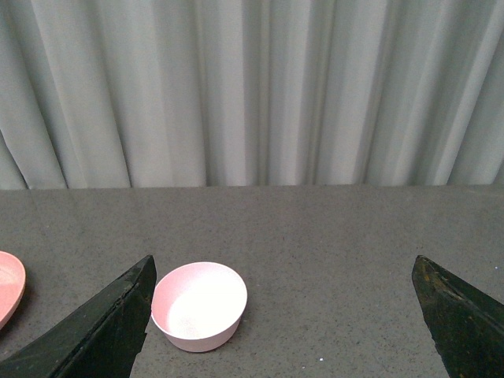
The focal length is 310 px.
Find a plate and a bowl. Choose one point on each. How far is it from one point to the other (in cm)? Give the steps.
Plate: pixel (9, 292), depth ~ 44.5 cm
Bowl: pixel (198, 305), depth ~ 43.9 cm
Gap in the image plane ~ 27.4 cm
Depth gap = 44.5 - 43.9 = 0.6 cm
Total distance = sqrt(gap in the image plane**2 + depth gap**2) = sqrt(27.4**2 + 0.6**2) = 27.4 cm
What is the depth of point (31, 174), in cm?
67.8
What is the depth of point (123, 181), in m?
0.71
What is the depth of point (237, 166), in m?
0.72
